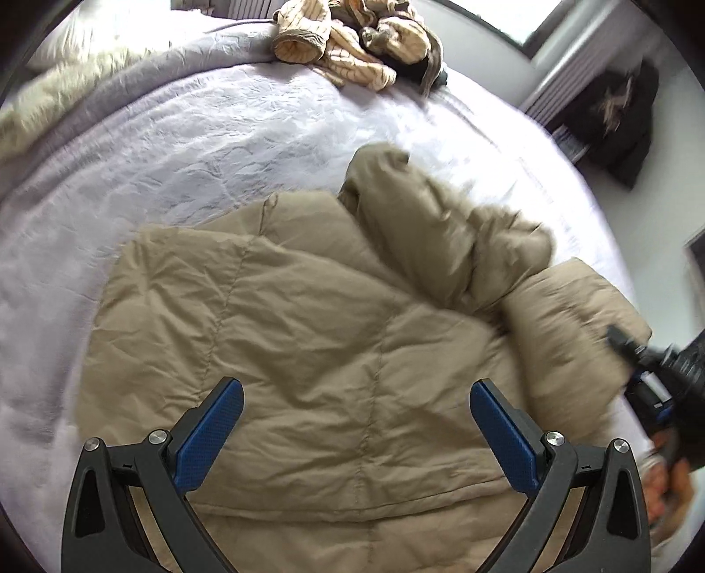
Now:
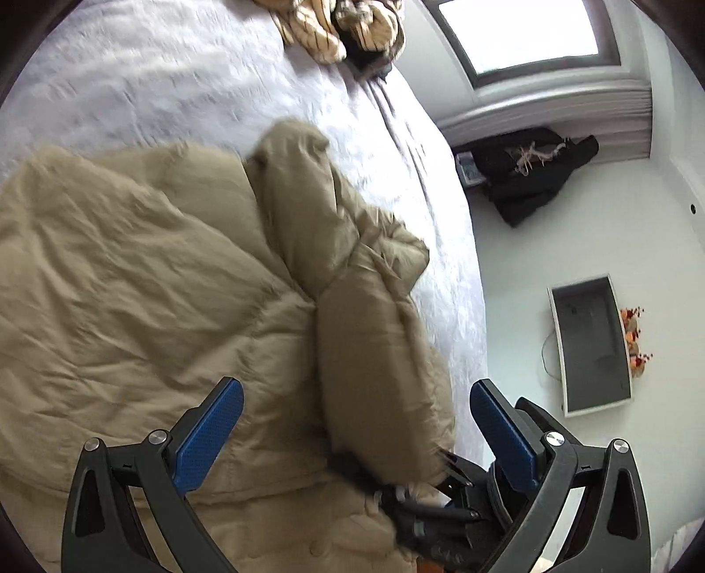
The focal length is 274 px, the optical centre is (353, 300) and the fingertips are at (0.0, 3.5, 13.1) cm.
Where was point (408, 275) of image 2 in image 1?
[536, 262]
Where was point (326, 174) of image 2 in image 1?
[416, 183]
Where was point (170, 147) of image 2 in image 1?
[263, 201]
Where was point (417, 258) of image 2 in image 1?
[540, 243]
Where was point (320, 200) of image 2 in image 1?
[418, 208]
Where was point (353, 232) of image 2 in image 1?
[466, 233]
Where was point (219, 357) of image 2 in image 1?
[344, 374]
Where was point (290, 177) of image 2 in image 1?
[382, 195]
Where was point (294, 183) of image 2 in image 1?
[388, 199]
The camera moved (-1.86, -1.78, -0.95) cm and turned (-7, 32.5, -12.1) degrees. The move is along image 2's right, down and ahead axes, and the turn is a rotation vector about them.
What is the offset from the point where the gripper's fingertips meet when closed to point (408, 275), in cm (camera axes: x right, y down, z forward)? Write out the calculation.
In image 1: (536, 262)
Lens distortion: too large to triangulate
Depth ≈ 29.6 cm
Right of the camera = (x - centre x) · depth / focal length = (408 - 353) · 29.6 / 274 = 5.9 cm
Down from the camera = (y - centre y) · depth / focal length = (275 - 300) · 29.6 / 274 = -2.7 cm
Offset = (right, down, depth) - fingertips = (5.9, -2.7, 29.6) - (0.0, 3.5, 13.1) = (5.9, -6.2, 16.5) cm
If I closed now, would that point be between the fingertips? no
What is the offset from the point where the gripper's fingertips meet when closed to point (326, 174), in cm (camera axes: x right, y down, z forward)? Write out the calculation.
In image 1: (416, 183)
Lens distortion: too large to triangulate
Depth ≈ 19.5 cm
Right of the camera ≈ -2.1 cm
Down from the camera ≈ -9.8 cm
Offset = (right, down, depth) - fingertips = (-2.1, -9.8, 19.5) - (0.0, 3.5, 13.1) = (-2.1, -13.3, 6.4) cm
If I closed now, would that point be between the fingertips? no
